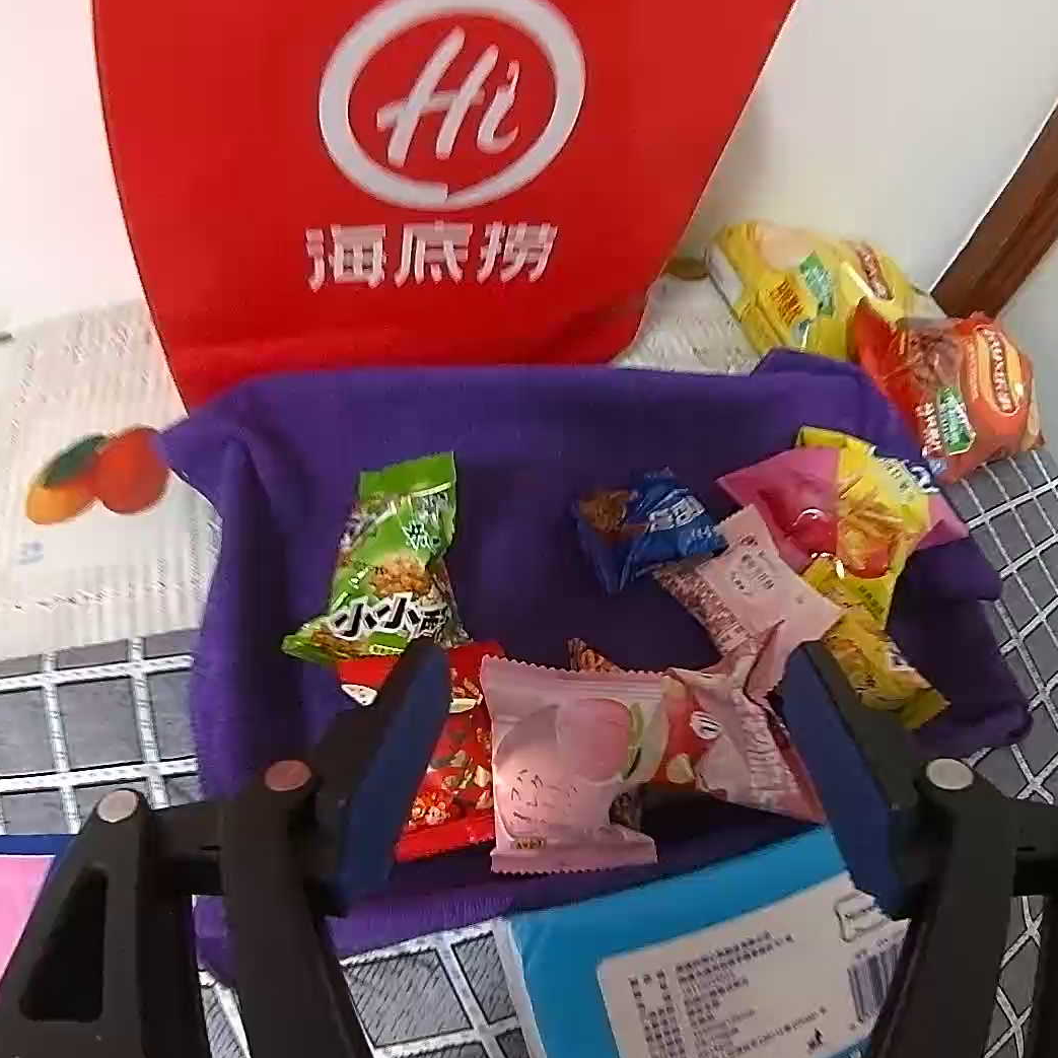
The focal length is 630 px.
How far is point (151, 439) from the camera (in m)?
0.230
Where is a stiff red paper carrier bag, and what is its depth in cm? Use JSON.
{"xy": [426, 91], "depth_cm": 15.4}
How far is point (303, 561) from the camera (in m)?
0.220
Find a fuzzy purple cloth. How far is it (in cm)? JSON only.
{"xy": [516, 436], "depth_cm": 27.2}
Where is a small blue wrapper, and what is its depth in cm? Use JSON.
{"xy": [642, 526], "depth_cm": 25.5}
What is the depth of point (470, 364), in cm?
27.3
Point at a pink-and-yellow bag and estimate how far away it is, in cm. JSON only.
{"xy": [842, 497], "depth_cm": 26.4}
